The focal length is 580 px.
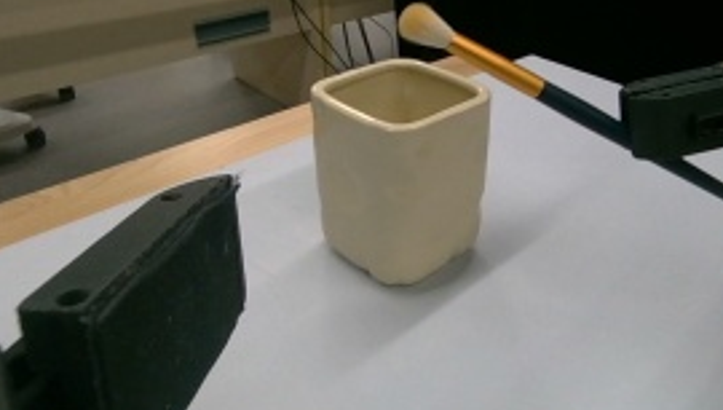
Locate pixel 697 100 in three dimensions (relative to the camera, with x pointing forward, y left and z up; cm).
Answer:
(18.2, -11.4, 3.5)

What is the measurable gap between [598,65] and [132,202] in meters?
1.074

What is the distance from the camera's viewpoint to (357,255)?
1.140 feet

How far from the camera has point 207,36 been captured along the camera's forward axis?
5.005 ft

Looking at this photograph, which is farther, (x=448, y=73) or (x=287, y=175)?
(x=287, y=175)

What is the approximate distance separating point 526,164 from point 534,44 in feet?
3.265

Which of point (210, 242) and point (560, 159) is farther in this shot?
point (560, 159)

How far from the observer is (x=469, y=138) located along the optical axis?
0.310 meters

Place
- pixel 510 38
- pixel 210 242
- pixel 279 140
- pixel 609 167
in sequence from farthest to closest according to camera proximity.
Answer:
pixel 510 38 → pixel 279 140 → pixel 609 167 → pixel 210 242

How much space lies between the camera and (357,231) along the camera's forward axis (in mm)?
335

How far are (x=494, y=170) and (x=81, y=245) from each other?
293 mm

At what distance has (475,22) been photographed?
1.470 m

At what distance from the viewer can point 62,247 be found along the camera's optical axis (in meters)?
0.393

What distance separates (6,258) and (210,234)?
36.1 cm

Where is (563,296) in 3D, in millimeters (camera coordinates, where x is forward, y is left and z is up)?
(332, -118, -53)

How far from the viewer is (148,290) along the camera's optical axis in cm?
7.0

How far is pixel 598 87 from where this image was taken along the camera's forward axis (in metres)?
0.590

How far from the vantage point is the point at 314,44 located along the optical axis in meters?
1.735

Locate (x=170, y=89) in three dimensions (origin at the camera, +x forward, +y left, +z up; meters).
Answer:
(2.142, 0.675, 0.414)

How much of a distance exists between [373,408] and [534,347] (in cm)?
9.0

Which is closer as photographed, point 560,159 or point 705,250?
point 705,250

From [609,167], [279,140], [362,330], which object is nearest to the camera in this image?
[362,330]

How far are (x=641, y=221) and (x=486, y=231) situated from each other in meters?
0.112
